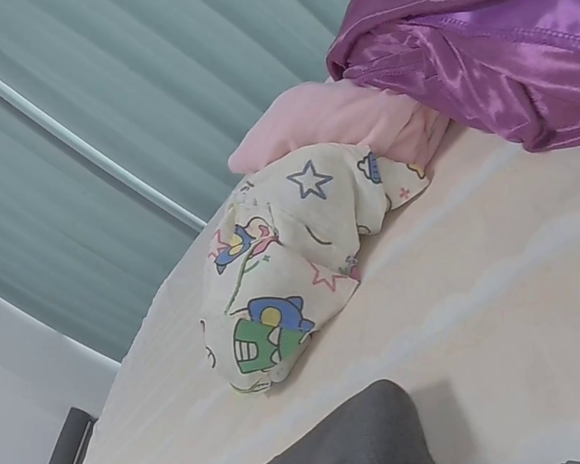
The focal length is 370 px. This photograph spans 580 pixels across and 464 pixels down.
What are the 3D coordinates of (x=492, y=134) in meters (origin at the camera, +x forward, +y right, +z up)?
(0.210, 0.124, 0.066)

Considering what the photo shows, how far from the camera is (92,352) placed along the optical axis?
2597 millimetres

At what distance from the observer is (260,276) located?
23.0 centimetres

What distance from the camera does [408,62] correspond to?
21.9 centimetres

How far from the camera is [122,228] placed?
77.50 inches

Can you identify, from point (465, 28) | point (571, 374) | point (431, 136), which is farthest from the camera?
point (431, 136)

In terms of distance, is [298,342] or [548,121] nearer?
[548,121]

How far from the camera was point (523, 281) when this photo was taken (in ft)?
0.417

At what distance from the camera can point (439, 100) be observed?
0.219 m

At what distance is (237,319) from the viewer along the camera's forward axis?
22.5 cm

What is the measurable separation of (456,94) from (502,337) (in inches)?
5.36

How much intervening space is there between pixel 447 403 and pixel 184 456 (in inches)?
12.21

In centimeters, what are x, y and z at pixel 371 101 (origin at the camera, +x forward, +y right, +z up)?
(22.9, 4.9, 8.4)

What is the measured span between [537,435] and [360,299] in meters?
0.142

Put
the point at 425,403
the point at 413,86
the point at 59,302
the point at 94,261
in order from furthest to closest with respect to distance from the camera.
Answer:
the point at 59,302 > the point at 94,261 > the point at 413,86 > the point at 425,403

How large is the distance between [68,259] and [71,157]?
27.05 inches

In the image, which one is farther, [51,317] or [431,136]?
[51,317]

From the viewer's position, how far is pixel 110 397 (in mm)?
1254

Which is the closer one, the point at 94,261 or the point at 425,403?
the point at 425,403

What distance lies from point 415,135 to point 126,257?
2.103 meters

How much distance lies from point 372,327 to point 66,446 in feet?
9.194

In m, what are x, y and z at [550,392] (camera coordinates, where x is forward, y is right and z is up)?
(0.091, 0.081, -0.050)

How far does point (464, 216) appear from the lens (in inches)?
7.28
